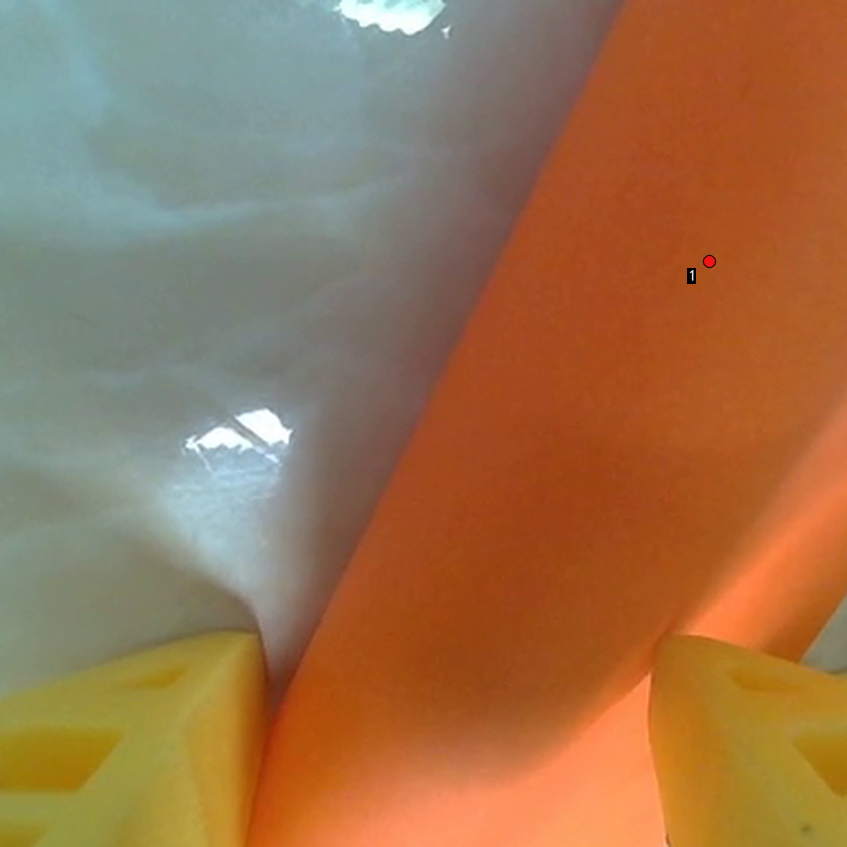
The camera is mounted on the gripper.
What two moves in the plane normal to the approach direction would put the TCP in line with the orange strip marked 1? 2.2 centimeters right and 4.6 centimeters up
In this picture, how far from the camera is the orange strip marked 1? about 7.7 centimeters
